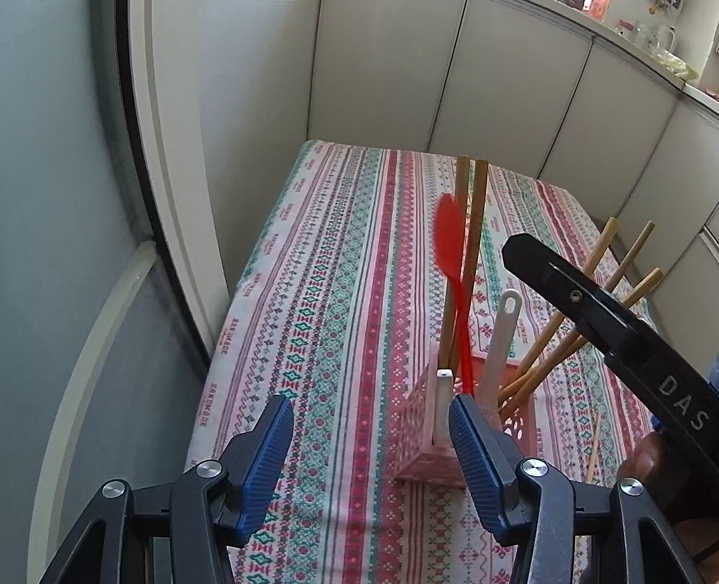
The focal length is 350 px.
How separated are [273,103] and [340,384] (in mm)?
664

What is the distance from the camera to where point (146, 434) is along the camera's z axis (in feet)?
0.75

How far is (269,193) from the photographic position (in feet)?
2.72

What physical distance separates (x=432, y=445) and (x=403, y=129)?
1.04 meters

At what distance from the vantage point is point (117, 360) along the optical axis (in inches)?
7.36

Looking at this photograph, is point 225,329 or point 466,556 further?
point 225,329

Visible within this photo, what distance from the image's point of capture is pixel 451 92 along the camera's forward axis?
89.8cm

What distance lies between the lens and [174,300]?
0.848ft

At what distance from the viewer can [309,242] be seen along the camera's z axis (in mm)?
427

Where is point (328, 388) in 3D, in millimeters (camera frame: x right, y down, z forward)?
(-28, 85, 297)

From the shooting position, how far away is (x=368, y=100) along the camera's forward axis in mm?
960

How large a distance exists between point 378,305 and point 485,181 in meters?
0.21

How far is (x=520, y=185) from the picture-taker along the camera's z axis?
621 millimetres

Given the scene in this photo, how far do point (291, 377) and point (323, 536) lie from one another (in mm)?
141

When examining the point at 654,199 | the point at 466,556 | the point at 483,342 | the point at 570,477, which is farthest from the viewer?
the point at 654,199

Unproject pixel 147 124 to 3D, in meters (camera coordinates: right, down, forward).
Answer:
(-0.125, -0.100, 0.158)

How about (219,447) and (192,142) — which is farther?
(219,447)

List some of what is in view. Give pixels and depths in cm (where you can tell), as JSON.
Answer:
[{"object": "cabinets", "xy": [483, 76], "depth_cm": 83.5}, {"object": "red spatula", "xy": [452, 255]}, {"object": "pink basket", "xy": [429, 443], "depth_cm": 17.7}, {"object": "white spoon", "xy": [503, 340], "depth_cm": 20.8}]
